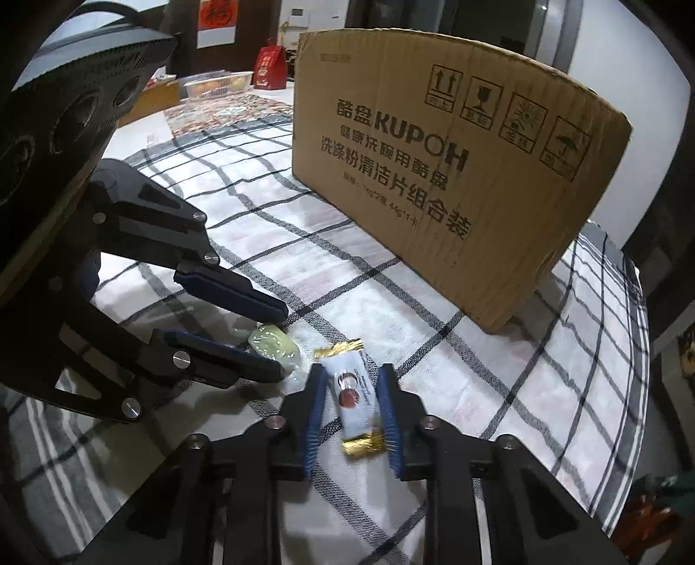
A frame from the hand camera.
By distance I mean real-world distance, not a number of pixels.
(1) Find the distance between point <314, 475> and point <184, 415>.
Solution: The vector from point <314, 475> to point <184, 415> has a length of 6.8 centimetres.
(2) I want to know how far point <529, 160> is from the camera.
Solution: Looking through the camera, point <529, 160> is about 8.4 centimetres away.
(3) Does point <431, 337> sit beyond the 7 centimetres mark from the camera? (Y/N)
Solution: Y
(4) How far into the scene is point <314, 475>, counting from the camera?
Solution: The camera is separated from point <314, 475> by 9.8 centimetres.
